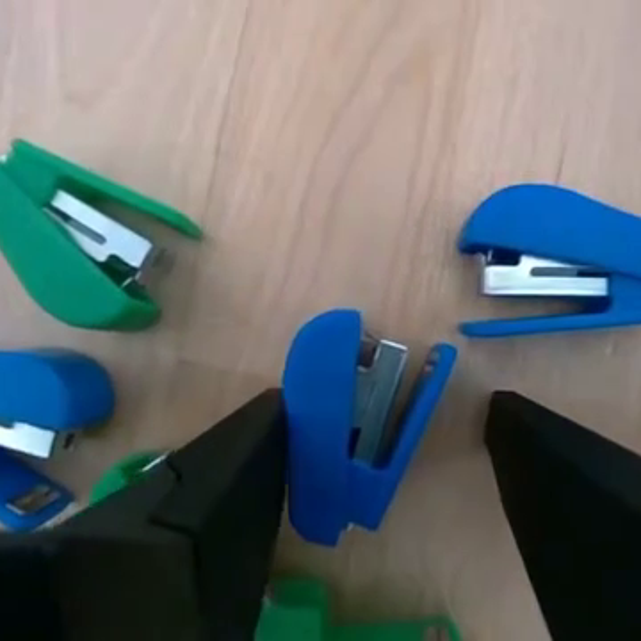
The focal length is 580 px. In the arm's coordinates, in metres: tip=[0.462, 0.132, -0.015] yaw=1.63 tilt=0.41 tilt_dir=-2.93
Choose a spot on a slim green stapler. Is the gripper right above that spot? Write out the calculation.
Slim green stapler: at (79, 257)
Where the gripper would land: (399, 419)
Error right in the picture ≈ -0.055 m
Error up in the picture ≈ 0.028 m
Picture right, in the arm's axes = (cos(yaw), sin(yaw)) = (cos(1.63), sin(1.63)) = (-0.059, 0.998)
Picture up, in the arm's axes = (-sin(yaw), cos(yaw)) = (-0.998, -0.059)
Move = error right · picture right + error up · picture up = -0.055 · (-0.059, 0.998) + 0.028 · (-0.998, -0.059) = (-0.025, -0.057) m
New position = tip + move = (0.462, 0.132) + (-0.025, -0.057) = (0.437, 0.075) m
Length of the move = √((-0.025)² + (-0.057)²) = 0.062 m
Lined up (within 0.02 m)? 0.062 ≥ 0.02, so no
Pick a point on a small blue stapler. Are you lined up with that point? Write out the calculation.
Small blue stapler: at (351, 446)
Where the gripper would land: (399, 419)
Error right in the picture ≈ -0.009 m
Error up in the picture ≈ -0.004 m
Picture right, in the arm's axes = (cos(yaw), sin(yaw)) = (cos(1.63), sin(1.63)) = (-0.059, 0.998)
Picture up, in the arm's axes = (-sin(yaw), cos(yaw)) = (-0.998, -0.059)
Move = error right · picture right + error up · picture up = -0.009 · (-0.059, 0.998) + (-0.004) · (-0.998, -0.059) = (0.005, -0.009) m
New position = tip + move = (0.462, 0.132) + (0.005, -0.009) = (0.467, 0.123) m
Length of the move = √(0.005² + (-0.009)²) = 0.010 m
Lined up (within 0.02 m)? 0.010 < 0.02, so yes
